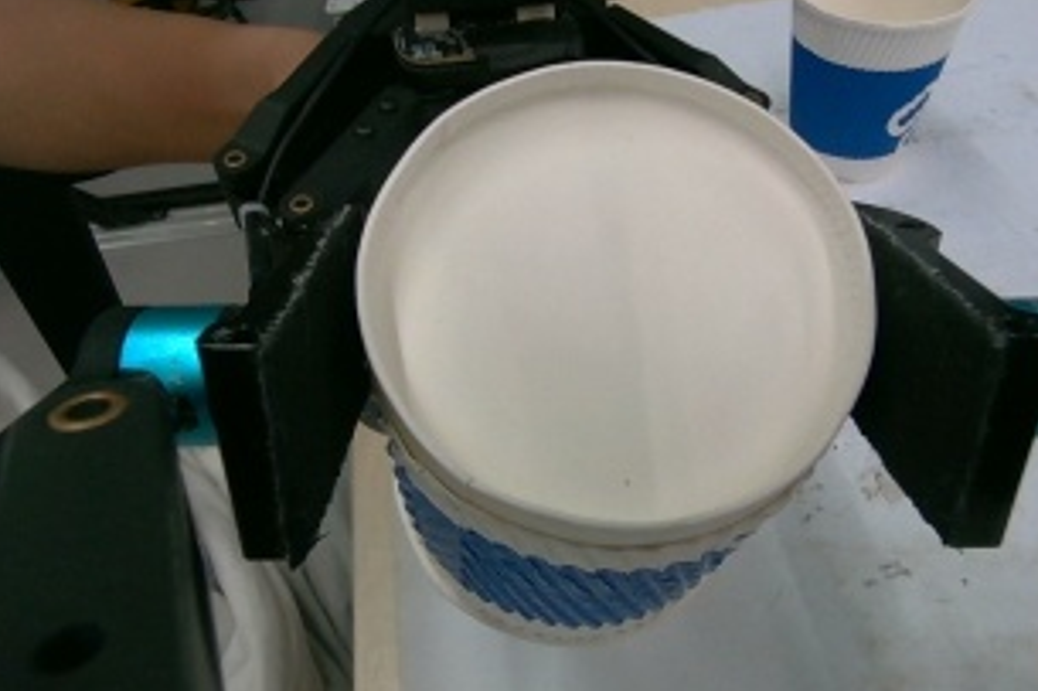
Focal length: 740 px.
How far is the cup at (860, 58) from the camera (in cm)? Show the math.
True size: about 6.9 cm
Edge pixels: (794, 30), (932, 89)
Apparent size = sqrt((932 - 794)^2 + (89 - 30)^2) = 150 px
Depth = focal length * true size / apparent size = 740 * 6.9 / 150 = 34.0 cm
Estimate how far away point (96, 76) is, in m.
0.339
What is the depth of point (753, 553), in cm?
24.8
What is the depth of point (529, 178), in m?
0.093
